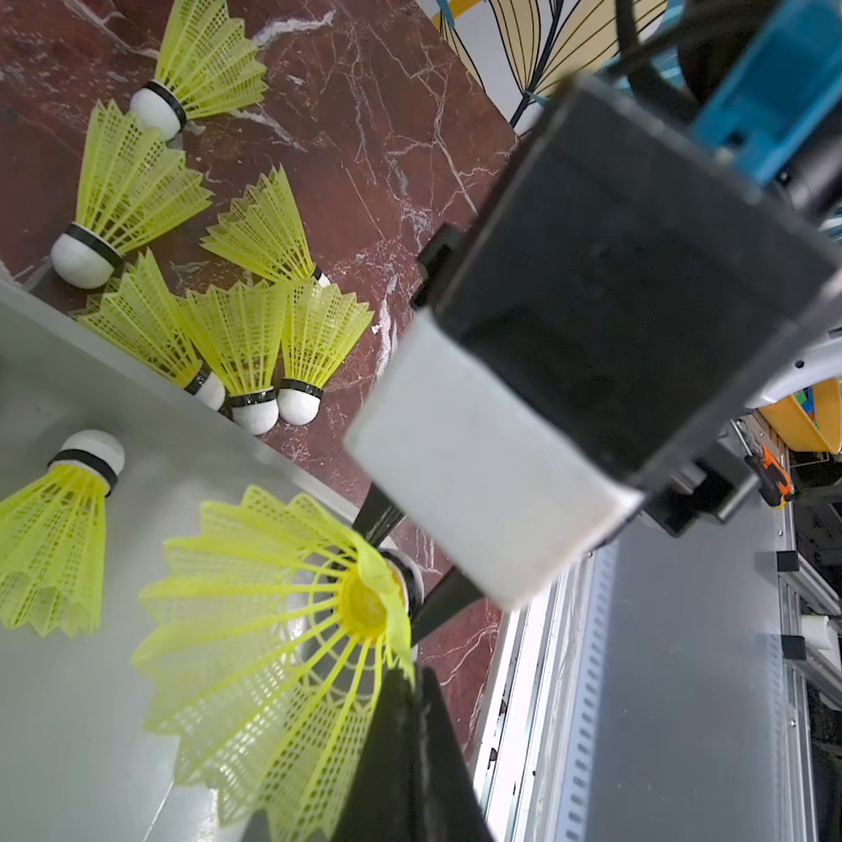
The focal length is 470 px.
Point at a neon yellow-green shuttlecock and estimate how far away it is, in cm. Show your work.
Location: (257, 235)
Endpoints: (211, 251), (300, 221)
Apparent size = sqrt((300 - 211)**2 + (251 - 221)**2) = 94 px
Actual size ~ 5.5 cm
Depth = focal length * actual size / apparent size = 470 * 5.5 / 94 = 27.5 cm
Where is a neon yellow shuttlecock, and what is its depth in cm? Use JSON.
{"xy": [271, 650], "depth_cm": 12.1}
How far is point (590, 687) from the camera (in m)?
0.41
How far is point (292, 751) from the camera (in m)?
0.11
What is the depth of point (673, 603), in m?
0.52
